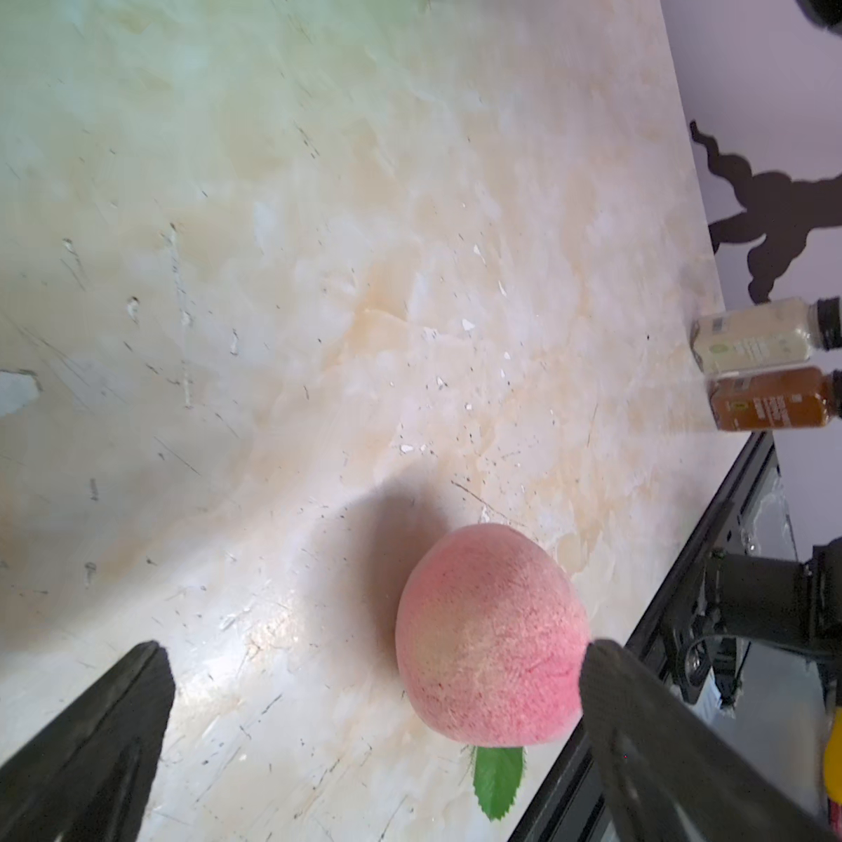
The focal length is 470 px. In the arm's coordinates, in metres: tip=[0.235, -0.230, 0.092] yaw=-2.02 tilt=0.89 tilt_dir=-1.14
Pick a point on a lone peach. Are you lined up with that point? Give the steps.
Lone peach: at (489, 640)
Going straight down, the gripper lands at: (219, 602)
Gap right in the picture ≈ 0.068 m
Gap up in the picture ≈ -0.012 m
Picture right, in the arm's axes = (cos(yaw), sin(yaw)) = (cos(-2.02), sin(-2.02)) = (-0.434, -0.901)
Picture up, in the arm's axes = (-sin(yaw), cos(yaw)) = (0.901, -0.434)
Move = gap right · picture right + gap up · picture up = 0.068 · (-0.434, -0.901) + (-0.012) · (0.901, -0.434) = (-0.040, -0.056) m
New position = tip + move = (0.235, -0.230) + (-0.040, -0.056) = (0.195, -0.286) m
Distance to move = √((-0.040)² + (-0.056)²) = 0.069 m
Lined up (within 0.02 m)? 0.069 ≥ 0.02, so no
